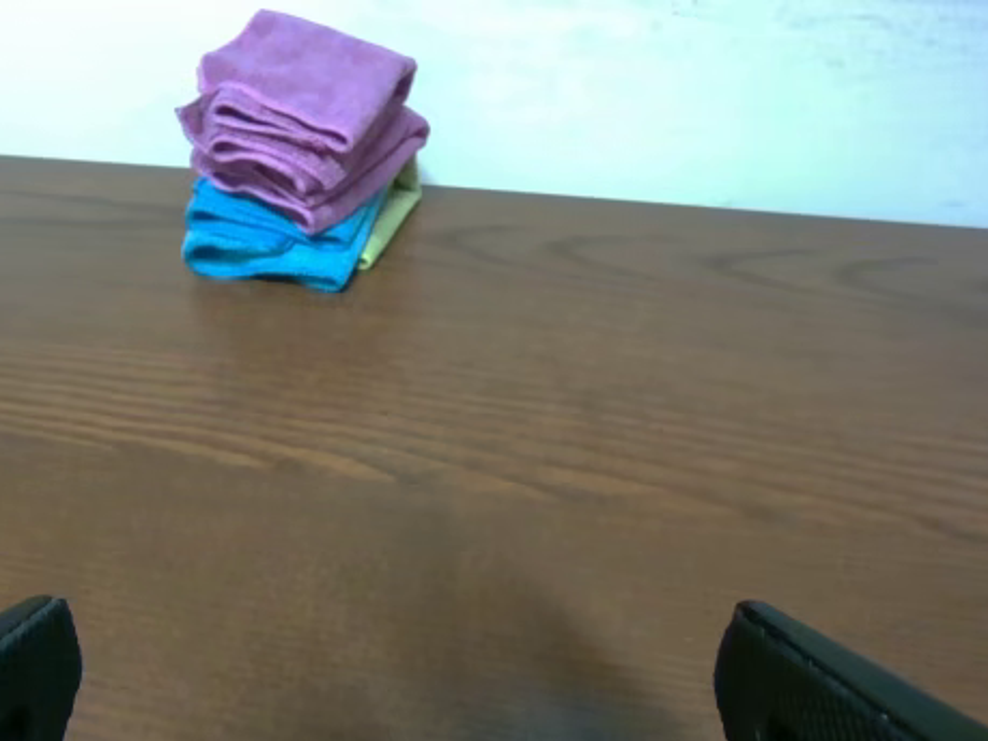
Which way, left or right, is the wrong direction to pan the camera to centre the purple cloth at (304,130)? right
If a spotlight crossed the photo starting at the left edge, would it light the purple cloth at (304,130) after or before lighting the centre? before
